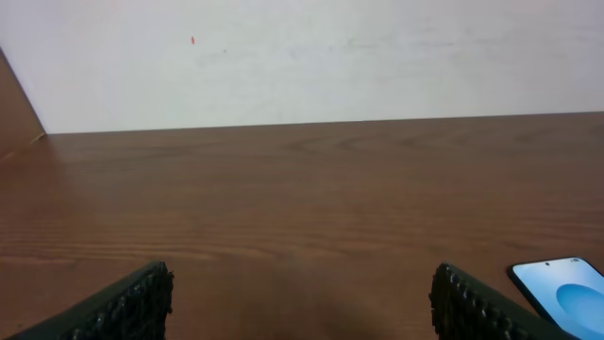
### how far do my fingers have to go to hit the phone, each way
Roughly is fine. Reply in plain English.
226mm to the right, 136mm down and 127mm forward to reach the phone.

